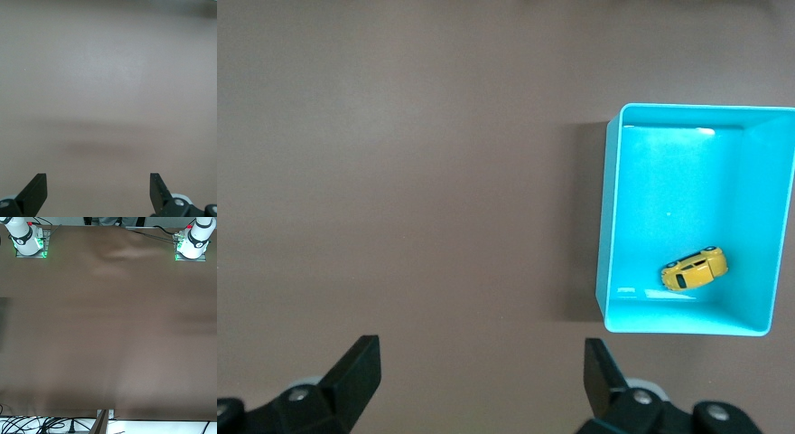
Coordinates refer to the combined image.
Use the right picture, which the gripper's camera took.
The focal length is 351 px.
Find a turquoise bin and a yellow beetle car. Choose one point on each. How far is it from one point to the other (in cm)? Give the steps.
Turquoise bin: pixel (607, 227), depth ≈ 51.0 cm
Yellow beetle car: pixel (694, 270), depth ≈ 55.5 cm
Offset across the image ≈ 16.8 cm
Depth offset = 55.5 - 51.0 = 4.5 cm
Straight-line distance = √(offset across the image² + depth offset²) = √(16.8² + 4.5²) = 17.4 cm
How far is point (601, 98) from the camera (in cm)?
55.6
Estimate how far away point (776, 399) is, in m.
0.624
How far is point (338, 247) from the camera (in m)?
0.597
